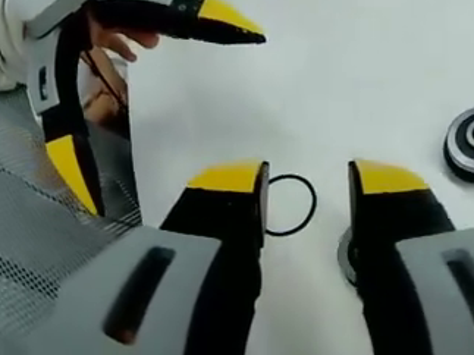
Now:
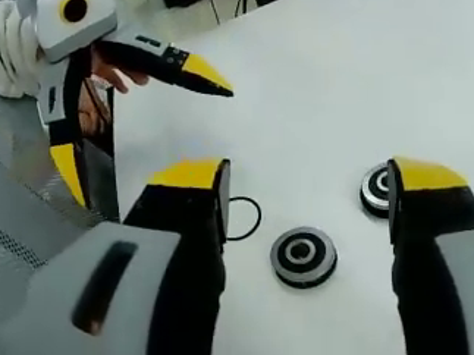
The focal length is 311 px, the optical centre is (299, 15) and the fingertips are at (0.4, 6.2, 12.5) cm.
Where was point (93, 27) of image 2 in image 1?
out of view
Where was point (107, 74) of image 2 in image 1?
[110, 41]
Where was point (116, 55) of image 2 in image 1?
[116, 14]
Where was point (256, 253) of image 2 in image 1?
[312, 249]
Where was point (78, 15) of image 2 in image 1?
out of view
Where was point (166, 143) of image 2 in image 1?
[191, 110]
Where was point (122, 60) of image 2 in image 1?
[124, 21]
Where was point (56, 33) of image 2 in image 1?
out of view
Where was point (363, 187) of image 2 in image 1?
[448, 143]
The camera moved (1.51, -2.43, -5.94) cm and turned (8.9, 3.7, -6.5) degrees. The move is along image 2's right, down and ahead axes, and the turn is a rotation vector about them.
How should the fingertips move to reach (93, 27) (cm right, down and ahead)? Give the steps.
In image 1: out of view, so can't triangulate
Depth: about 21.9 cm
Right of the camera: about -17.3 cm
Down from the camera: about 1.0 cm
Offset = (right, down, depth) - fingertips = (-17.3, 1.0, 21.9) - (0.4, 6.2, 12.5) = (-17.7, -5.2, 9.4) cm
If I closed now, would that point be between the fingertips? no
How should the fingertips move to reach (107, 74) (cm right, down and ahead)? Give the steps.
In image 1: (110, 41)
Lens distortion: too large to triangulate
Depth: about 28.7 cm
Right of the camera: about -20.8 cm
Down from the camera: about 6.4 cm
Offset = (right, down, depth) - fingertips = (-20.8, 6.4, 28.7) - (0.4, 6.2, 12.5) = (-21.2, 0.2, 16.2) cm
If I closed now, would that point be between the fingertips? no
